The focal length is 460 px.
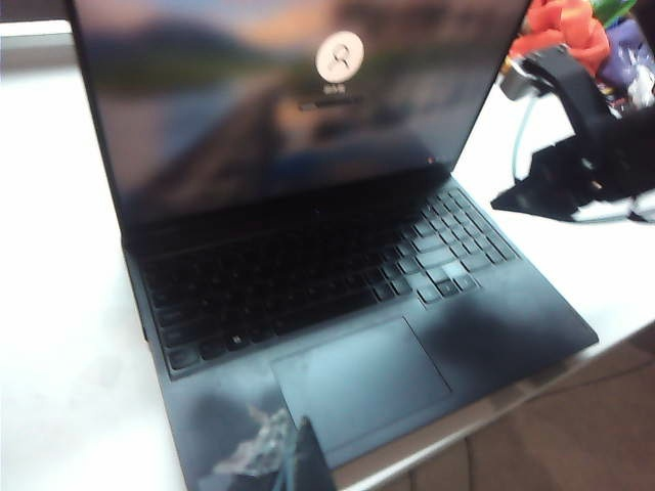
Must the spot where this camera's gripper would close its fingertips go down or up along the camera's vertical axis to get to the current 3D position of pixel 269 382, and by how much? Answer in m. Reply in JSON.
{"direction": "down", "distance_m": 0.061}

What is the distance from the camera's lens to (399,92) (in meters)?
0.41

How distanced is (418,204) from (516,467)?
2.980 feet

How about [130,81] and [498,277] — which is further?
[498,277]

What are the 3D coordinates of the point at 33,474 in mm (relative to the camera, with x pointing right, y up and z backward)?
(-193, -145, -294)

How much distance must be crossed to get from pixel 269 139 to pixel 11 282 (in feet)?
0.80

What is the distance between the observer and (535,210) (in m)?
0.36

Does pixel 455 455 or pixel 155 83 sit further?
pixel 455 455

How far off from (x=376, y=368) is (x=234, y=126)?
21.6cm

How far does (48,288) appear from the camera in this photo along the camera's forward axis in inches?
15.21

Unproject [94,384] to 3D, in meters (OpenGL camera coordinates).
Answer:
(-0.176, -0.100, -0.340)

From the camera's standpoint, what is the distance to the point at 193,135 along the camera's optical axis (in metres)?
0.35

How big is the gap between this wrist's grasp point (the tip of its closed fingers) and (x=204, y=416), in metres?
0.25

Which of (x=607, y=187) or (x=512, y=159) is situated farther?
(x=512, y=159)

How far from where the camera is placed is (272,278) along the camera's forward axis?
0.40m

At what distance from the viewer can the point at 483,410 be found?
1.219 ft

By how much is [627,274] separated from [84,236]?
55.7cm

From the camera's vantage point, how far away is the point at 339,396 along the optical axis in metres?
0.34

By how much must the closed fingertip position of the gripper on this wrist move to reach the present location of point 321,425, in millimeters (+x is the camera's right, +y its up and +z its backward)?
(-1, -86, -230)

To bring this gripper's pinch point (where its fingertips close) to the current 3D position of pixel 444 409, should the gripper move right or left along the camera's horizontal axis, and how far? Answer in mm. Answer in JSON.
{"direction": "right", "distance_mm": 90}

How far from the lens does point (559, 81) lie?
33.5cm

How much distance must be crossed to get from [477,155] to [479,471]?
32.16 inches

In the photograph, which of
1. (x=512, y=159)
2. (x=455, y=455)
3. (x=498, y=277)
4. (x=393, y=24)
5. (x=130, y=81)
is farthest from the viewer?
(x=455, y=455)

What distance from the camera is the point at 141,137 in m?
0.33

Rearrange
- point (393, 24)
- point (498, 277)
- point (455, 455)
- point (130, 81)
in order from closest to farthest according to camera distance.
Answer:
point (130, 81) < point (393, 24) < point (498, 277) < point (455, 455)

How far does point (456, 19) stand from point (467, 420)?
0.32 m

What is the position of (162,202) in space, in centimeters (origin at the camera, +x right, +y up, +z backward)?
(-14.3, 3.7, -38.2)
